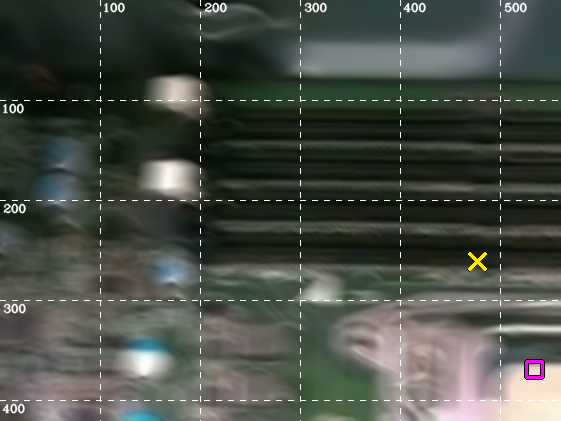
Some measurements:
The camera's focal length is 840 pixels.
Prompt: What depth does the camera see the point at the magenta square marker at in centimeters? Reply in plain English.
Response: About 16.8 centimetres.

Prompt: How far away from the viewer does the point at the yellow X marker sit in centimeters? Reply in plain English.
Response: Roughly 18.3 centimetres from the viewpoint.

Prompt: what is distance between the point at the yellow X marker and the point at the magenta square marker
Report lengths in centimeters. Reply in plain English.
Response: Looks like 2.8 centimetres.

